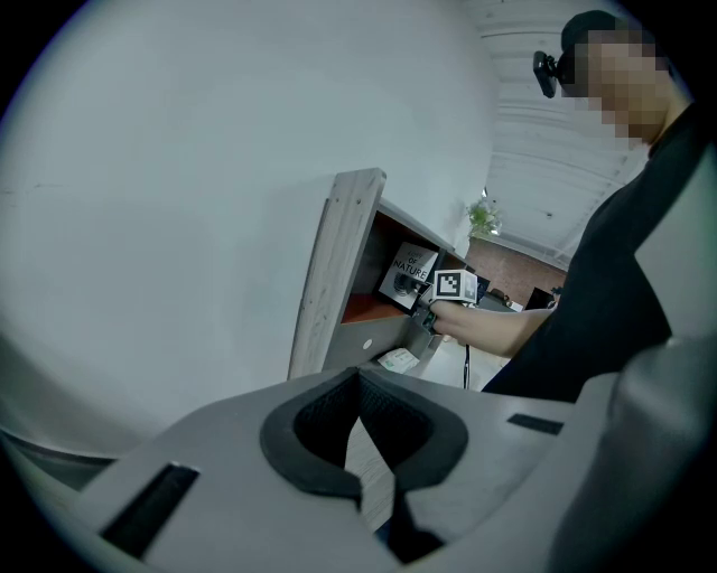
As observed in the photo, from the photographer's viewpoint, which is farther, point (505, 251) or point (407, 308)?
point (505, 251)

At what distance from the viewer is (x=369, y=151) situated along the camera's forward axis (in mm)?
319

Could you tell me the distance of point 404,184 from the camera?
1.390 feet

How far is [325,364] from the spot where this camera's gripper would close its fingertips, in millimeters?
246

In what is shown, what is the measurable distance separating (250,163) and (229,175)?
38mm

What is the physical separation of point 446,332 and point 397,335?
1.525 feet

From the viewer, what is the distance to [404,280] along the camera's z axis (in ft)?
1.505

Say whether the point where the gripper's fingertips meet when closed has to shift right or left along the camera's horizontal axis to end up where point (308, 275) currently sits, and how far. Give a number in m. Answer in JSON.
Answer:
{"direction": "left", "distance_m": 0.116}

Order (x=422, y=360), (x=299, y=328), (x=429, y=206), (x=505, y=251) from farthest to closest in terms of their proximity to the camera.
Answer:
(x=505, y=251)
(x=422, y=360)
(x=429, y=206)
(x=299, y=328)

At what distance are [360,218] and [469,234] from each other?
77.6 centimetres

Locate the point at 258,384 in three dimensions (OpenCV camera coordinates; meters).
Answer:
(-0.277, 0.272, 0.391)

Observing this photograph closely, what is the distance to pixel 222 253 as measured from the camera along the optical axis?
0.240m

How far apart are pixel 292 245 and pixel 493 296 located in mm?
5604

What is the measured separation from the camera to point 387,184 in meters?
0.388

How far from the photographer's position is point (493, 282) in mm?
4770

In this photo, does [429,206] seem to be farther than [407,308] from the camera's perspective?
Yes

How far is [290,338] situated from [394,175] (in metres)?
0.500

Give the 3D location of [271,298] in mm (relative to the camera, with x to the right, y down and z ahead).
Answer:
(-180, 24, 330)

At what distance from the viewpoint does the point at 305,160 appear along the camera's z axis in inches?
10.11

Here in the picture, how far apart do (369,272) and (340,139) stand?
338 millimetres

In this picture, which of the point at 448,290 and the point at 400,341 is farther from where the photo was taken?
the point at 400,341

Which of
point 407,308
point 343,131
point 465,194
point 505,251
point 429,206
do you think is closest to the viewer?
point 343,131

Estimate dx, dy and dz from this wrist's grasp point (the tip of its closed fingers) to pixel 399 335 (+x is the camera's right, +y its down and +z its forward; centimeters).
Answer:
(20.2, 19.6, 72.5)

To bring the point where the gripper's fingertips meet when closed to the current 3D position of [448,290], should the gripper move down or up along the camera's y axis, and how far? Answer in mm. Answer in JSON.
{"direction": "up", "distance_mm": 45}

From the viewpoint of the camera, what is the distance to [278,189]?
254mm

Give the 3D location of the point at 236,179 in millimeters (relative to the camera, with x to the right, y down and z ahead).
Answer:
(-192, -170, 208)

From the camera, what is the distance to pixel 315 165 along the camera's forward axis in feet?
0.889
